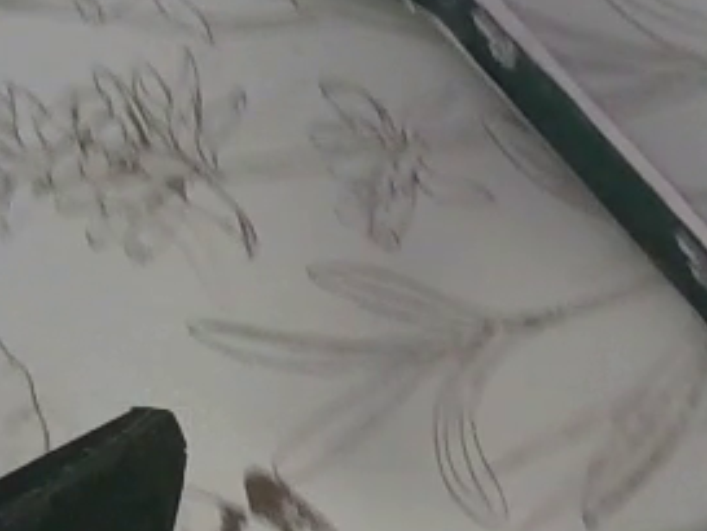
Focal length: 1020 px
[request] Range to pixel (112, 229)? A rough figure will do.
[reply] 24 centimeters.
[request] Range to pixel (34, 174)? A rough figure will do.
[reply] 24 centimeters.
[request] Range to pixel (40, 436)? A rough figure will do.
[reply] 23 centimeters.
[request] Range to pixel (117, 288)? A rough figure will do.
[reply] 24 centimeters.
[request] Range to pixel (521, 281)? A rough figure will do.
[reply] 23 centimeters.
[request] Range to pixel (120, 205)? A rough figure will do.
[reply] 24 centimeters.
